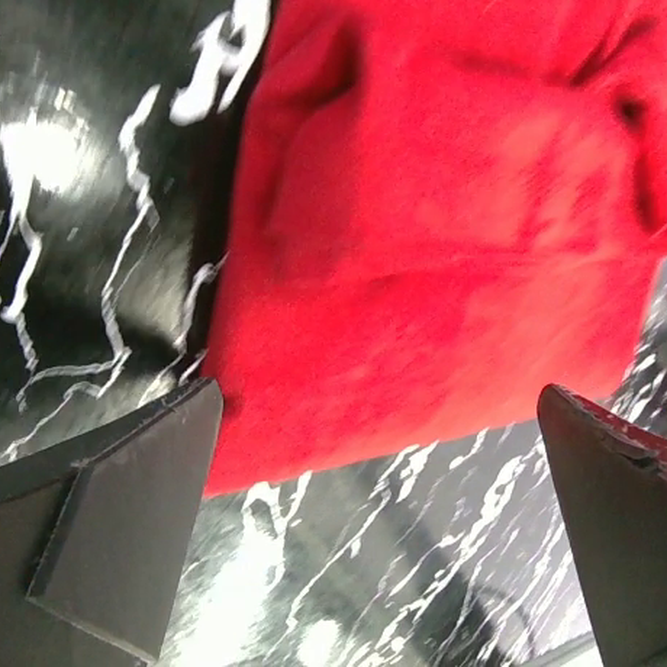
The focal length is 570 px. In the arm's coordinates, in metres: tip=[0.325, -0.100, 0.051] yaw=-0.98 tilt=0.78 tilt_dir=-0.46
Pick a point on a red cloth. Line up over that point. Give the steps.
Red cloth: at (476, 163)
Going straight down, the gripper lands at: (323, 357)
Error right in the picture ≈ 0.044 m
Error up in the picture ≈ 0.053 m
Picture right, in the arm's axes = (cos(yaw), sin(yaw)) = (cos(-0.98), sin(-0.98)) = (0.557, -0.830)
Picture up, in the arm's axes = (-sin(yaw), cos(yaw)) = (0.830, 0.557)
Move = error right × picture right + error up × picture up = 0.044 × (0.557, -0.830) + 0.053 × (0.830, 0.557) = (0.068, -0.007) m
Goal = tip + move = (0.325, -0.100) + (0.068, -0.007) = (0.393, -0.107) m
Length of the move = √(0.068² + (-0.007)²) = 0.068 m
Lined up before moving (within 0.02 m)? 0.068 ≥ 0.02, so no
